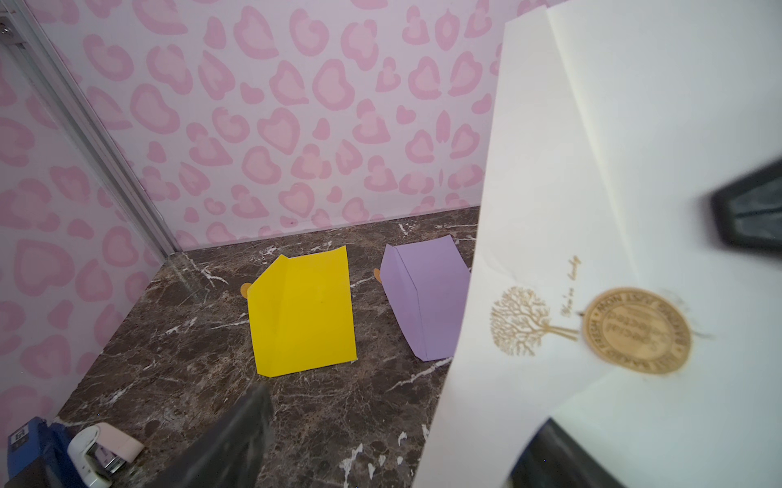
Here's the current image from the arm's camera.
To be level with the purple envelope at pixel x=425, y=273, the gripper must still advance 324 mm.
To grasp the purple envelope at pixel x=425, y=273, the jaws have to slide right.
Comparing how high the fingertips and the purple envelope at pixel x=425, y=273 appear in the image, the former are lower.
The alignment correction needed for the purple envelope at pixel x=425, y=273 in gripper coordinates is 71 mm right and 161 mm down.
